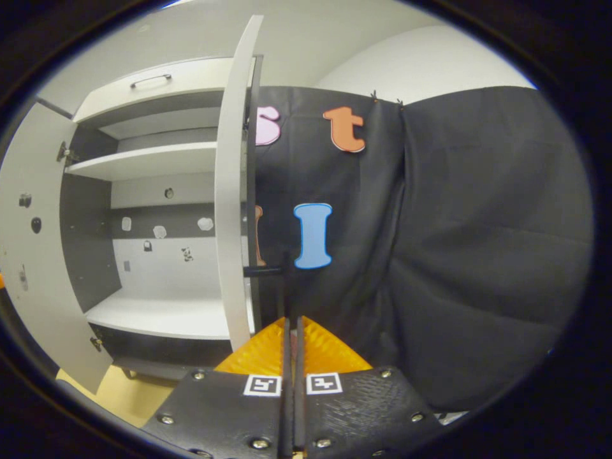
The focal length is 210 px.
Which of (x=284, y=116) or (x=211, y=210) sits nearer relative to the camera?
(x=211, y=210)

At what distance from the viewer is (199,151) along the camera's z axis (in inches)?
9.54

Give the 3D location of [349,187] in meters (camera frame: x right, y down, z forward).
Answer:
(0.183, -0.196, 0.818)

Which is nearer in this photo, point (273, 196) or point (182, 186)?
point (182, 186)

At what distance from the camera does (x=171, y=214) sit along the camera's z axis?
394 millimetres

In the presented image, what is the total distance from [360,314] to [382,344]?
0.313m

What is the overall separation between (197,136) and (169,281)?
15.24 inches

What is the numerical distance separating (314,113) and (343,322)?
113.7 centimetres

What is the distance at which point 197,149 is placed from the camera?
23.2cm

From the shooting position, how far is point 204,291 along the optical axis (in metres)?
0.421

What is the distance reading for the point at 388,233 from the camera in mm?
841

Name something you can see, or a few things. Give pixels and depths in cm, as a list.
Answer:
- shoe cabinet [156, 191]: 36.7 cm

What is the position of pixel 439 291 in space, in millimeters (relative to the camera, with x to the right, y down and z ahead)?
(533, 268, 647)

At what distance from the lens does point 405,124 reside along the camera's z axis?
0.779 meters

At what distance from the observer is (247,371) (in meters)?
0.070

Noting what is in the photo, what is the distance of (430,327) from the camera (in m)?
0.659

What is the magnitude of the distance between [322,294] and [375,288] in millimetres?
267

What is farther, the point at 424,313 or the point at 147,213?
the point at 424,313
